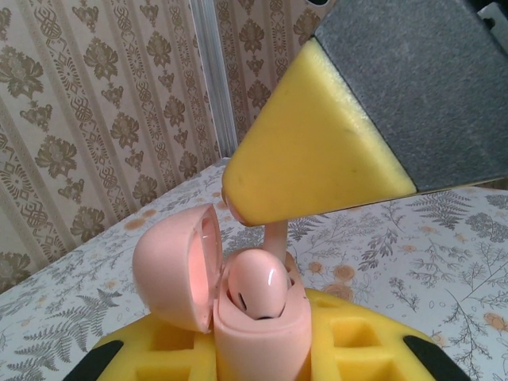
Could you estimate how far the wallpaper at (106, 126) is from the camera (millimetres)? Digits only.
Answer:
590
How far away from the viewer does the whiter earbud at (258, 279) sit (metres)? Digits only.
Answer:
0.061
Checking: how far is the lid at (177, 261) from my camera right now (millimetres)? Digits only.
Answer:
56
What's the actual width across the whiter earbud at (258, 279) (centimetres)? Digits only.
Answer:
1.3
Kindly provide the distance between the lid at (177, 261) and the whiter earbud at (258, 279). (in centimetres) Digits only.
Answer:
1.6
